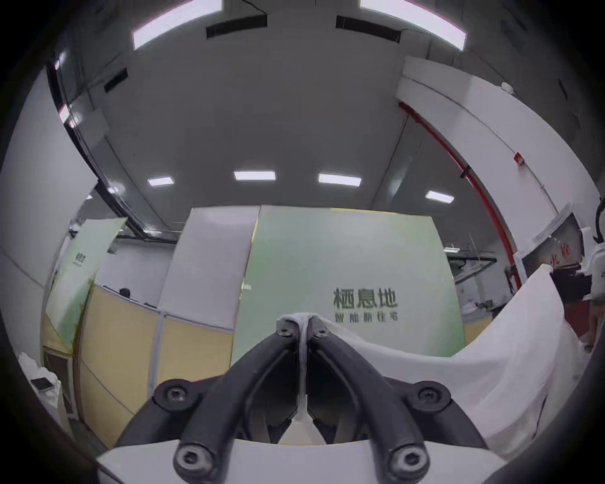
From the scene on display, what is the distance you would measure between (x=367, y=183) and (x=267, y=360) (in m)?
4.841

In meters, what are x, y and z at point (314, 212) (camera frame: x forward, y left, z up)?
(1.028, -0.068, 0.175)

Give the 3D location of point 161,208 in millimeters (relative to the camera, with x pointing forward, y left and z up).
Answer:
(5100, 5101, 1248)

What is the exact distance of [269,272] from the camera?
825 mm

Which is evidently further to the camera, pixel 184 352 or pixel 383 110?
pixel 383 110

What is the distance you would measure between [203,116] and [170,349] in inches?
156.57

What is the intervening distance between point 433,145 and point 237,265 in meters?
4.209

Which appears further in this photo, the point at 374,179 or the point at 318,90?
the point at 374,179

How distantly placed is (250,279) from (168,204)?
245.88 inches

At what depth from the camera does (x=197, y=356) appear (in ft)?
1.944

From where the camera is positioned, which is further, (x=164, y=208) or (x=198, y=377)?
(x=164, y=208)

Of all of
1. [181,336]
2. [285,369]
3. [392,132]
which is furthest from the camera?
[392,132]

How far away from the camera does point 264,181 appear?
4307 mm

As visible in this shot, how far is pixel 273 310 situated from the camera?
0.724 meters

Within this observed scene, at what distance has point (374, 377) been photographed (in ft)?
0.170

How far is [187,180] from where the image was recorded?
4153 millimetres

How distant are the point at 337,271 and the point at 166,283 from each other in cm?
91.5

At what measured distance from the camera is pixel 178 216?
5480 mm

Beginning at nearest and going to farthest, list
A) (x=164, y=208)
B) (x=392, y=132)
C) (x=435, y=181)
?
(x=392, y=132) < (x=435, y=181) < (x=164, y=208)

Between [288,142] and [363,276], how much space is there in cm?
347.5

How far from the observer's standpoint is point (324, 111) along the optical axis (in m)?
2.757

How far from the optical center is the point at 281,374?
2.80 inches

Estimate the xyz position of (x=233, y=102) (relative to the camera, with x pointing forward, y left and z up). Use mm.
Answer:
(2539, 1296, 2635)
